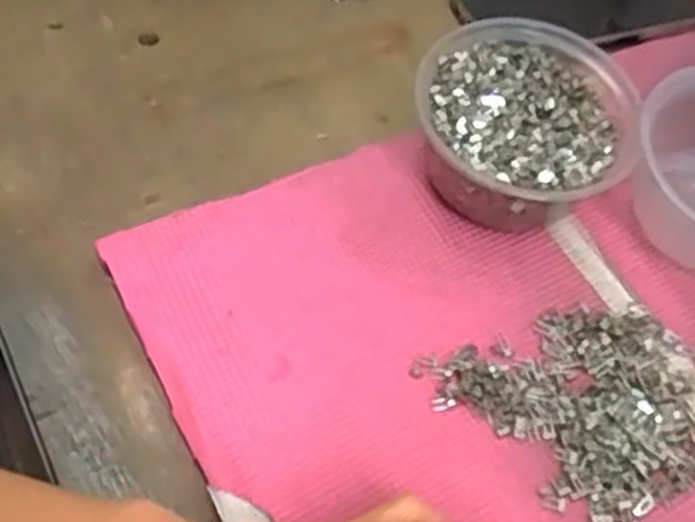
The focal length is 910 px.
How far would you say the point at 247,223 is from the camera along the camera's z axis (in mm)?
471

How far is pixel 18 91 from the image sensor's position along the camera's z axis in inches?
20.09

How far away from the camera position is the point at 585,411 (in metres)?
0.431

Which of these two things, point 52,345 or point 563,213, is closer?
point 52,345

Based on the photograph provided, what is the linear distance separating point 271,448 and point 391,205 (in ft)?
0.489

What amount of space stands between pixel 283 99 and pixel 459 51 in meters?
0.113

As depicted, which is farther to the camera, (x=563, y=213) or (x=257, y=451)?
(x=563, y=213)

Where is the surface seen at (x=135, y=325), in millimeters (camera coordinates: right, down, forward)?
(-102, 31, 433)

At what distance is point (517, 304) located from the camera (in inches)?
18.20

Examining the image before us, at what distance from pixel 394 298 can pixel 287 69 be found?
6.77 inches

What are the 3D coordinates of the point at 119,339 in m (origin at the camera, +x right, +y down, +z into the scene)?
(-0.111, 0.038, 0.437)

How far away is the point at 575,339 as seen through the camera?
0.453m

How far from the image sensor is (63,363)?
0.426 meters

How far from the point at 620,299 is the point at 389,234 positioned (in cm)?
12.4

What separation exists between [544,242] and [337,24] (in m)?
0.197

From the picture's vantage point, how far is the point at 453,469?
413 millimetres

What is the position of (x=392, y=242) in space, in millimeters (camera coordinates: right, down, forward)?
(23, -9, 473)

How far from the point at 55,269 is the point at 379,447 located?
0.604 ft

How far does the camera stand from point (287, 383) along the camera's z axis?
1.396 feet

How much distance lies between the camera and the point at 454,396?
0.429 m
